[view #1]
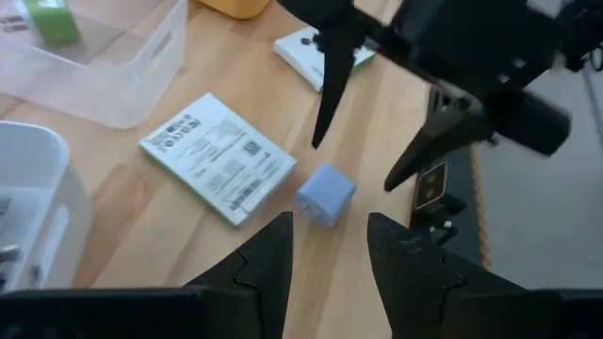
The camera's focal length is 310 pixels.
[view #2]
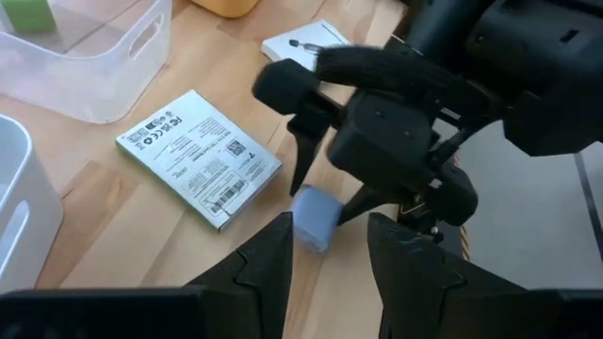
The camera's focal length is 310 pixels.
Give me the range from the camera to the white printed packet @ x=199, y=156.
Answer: ~9.9 in.
